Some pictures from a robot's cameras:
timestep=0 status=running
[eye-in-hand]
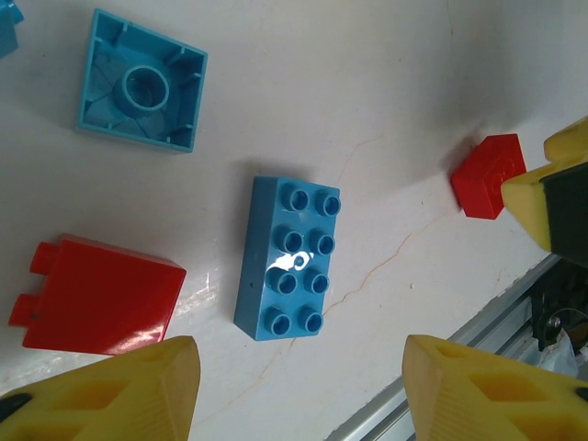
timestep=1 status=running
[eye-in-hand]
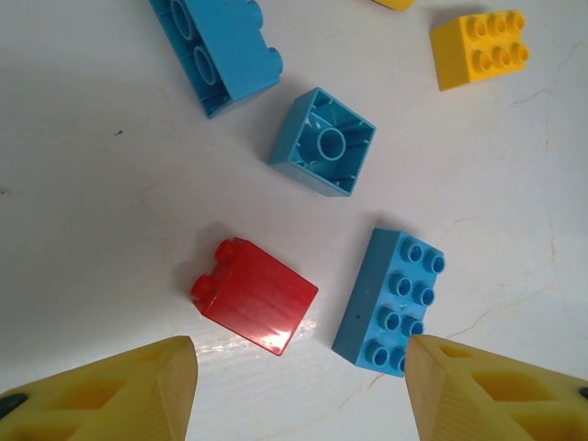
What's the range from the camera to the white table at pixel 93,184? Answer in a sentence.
Measured from the camera, the white table at pixel 93,184 is 4.9 inches away.
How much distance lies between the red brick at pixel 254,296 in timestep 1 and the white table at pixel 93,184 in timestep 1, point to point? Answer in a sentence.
A straight line from the red brick at pixel 254,296 in timestep 1 to the white table at pixel 93,184 in timestep 1 would be 2.7 inches long.
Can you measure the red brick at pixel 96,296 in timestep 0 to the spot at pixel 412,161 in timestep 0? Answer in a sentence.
Measured in 3D, the distance from the red brick at pixel 96,296 in timestep 0 to the spot at pixel 412,161 in timestep 0 is 6.7 inches.
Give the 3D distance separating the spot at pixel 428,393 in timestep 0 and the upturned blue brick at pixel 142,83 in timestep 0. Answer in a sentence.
The distance of the spot at pixel 428,393 in timestep 0 from the upturned blue brick at pixel 142,83 in timestep 0 is about 4.4 inches.
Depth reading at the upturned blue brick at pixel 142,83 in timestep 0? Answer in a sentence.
From the lens, the upturned blue brick at pixel 142,83 in timestep 0 is about 4.2 inches away.
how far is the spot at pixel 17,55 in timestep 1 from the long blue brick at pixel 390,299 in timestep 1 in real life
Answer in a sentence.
The vector from the long blue brick at pixel 390,299 in timestep 1 to the spot at pixel 17,55 in timestep 1 has a length of 6.5 inches.
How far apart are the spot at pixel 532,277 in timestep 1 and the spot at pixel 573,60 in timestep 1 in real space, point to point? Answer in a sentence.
The distance of the spot at pixel 532,277 in timestep 1 from the spot at pixel 573,60 in timestep 1 is about 6.2 inches.
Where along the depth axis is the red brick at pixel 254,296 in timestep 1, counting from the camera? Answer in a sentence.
The image puts the red brick at pixel 254,296 in timestep 1 at a depth of 5.4 inches.
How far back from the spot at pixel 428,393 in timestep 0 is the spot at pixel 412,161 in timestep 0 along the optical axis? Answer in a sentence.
Depth-wise, the spot at pixel 412,161 in timestep 0 exceeds the spot at pixel 428,393 in timestep 0 by 5.1 inches.
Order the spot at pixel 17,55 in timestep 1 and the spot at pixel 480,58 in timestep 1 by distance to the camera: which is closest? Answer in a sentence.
Comparing how far the spot at pixel 17,55 in timestep 1 and the spot at pixel 480,58 in timestep 1 are from the camera, the nearer is the spot at pixel 17,55 in timestep 1.
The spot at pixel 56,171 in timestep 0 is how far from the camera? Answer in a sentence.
Seen from the camera, the spot at pixel 56,171 in timestep 0 lies at a depth of 4.4 inches.
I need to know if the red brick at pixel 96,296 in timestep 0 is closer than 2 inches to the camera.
No.
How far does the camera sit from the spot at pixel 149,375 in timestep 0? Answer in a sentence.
The spot at pixel 149,375 in timestep 0 appears at a camera distance of 2.8 inches.
